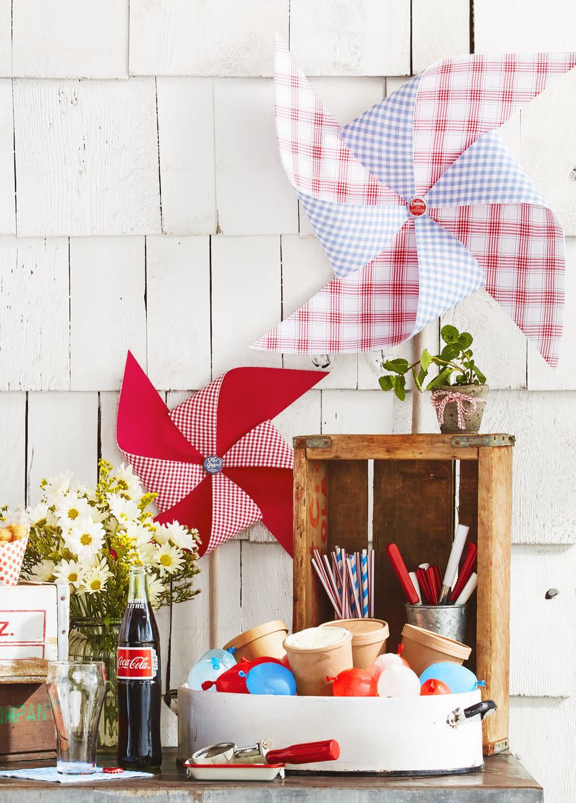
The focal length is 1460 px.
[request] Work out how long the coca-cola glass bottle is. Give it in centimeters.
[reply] In the real world, the longest dimension of the coca-cola glass bottle is about 28 cm.
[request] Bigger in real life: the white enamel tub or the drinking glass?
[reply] Comparing the white enamel tub with the drinking glass by longest dimension, the larger is the white enamel tub.
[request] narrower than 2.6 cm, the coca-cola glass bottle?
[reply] no
